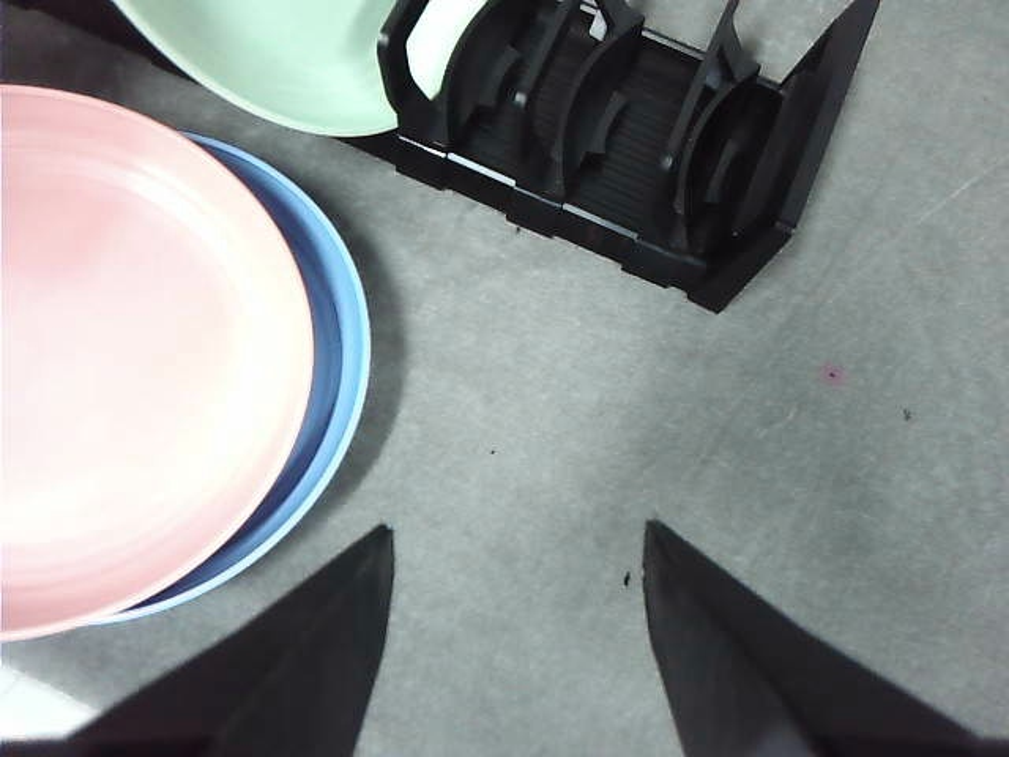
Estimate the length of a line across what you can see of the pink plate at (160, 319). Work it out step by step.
Real size ~ 17.8 cm
Edges: (156, 123), (156, 590)
Apparent size = 590 - 123 = 467 px
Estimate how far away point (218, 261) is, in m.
0.309
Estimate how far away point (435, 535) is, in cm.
29.3
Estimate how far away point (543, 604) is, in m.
0.289
